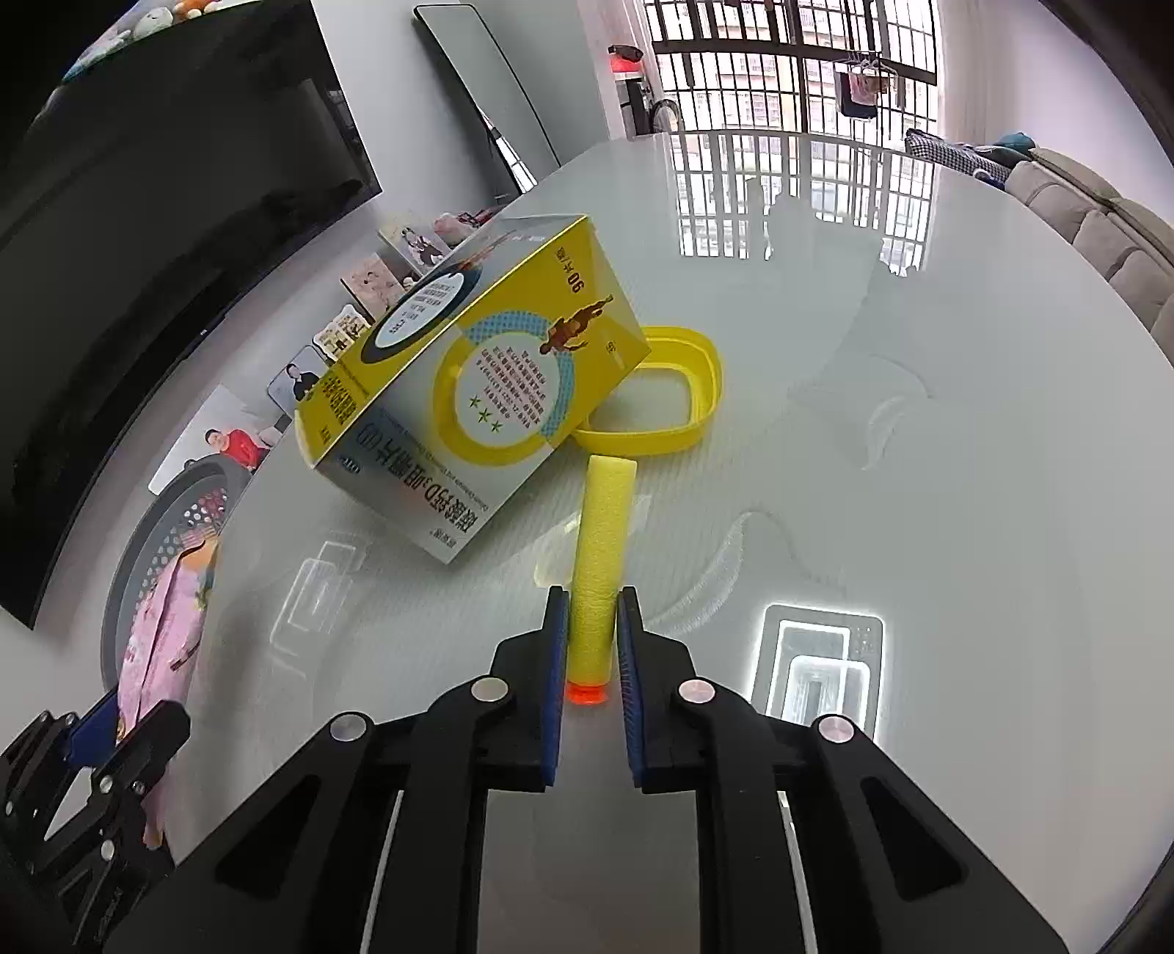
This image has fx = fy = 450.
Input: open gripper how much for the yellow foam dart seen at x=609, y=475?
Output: 0.5 inches
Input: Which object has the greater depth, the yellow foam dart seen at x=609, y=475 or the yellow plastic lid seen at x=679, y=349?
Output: the yellow plastic lid
